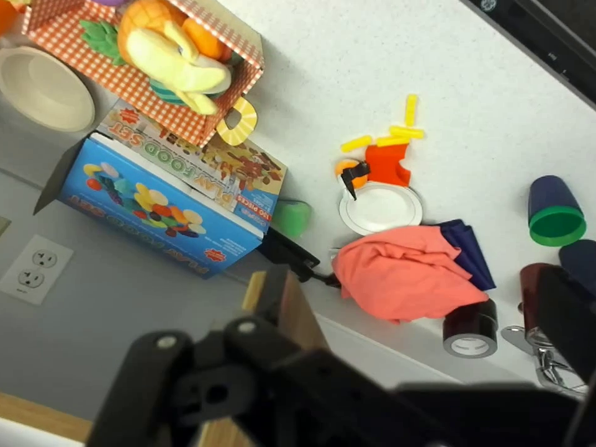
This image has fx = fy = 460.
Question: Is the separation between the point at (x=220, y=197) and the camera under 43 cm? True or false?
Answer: false

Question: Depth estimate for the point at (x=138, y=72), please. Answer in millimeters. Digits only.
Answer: 644

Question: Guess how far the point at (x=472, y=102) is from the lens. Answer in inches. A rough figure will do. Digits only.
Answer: 26

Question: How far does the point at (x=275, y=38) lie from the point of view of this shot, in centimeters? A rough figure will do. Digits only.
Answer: 64

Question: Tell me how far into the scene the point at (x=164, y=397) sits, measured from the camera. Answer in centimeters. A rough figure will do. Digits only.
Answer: 9

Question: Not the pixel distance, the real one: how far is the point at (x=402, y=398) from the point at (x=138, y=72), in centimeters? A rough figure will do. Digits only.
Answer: 65

